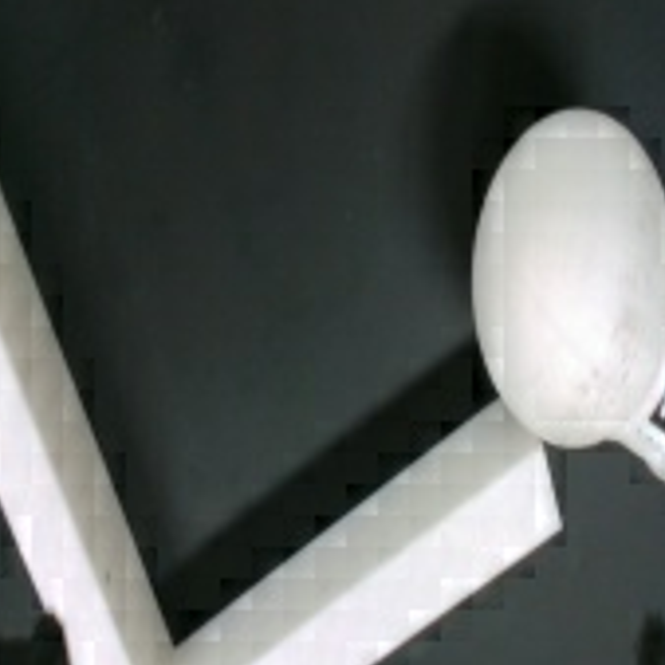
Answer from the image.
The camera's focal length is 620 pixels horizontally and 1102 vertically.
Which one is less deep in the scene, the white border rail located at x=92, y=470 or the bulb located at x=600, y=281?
Going with the bulb.
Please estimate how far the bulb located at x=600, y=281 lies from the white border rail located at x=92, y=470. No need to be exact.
approx 176 millimeters
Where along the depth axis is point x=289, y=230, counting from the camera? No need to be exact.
About 226 millimeters.
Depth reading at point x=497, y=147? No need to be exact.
Roughly 223 millimeters.
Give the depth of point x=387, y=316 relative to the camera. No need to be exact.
It's about 234 millimeters away.
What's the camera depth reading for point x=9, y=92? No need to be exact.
Estimated at 214 millimeters.
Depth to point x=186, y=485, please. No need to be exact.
244 millimeters.
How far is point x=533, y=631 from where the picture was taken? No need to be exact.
Maybe 261 millimeters.
